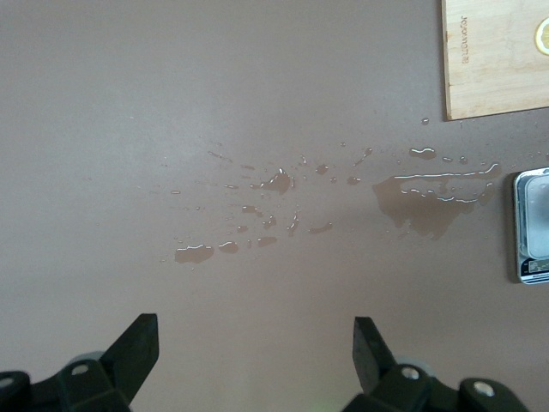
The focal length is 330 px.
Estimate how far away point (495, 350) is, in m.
0.634
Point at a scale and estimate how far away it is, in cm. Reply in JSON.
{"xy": [530, 184], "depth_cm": 53.6}
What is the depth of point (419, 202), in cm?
58.2
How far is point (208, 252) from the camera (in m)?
0.601
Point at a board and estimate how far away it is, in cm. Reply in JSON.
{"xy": [496, 68], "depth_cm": 52.8}
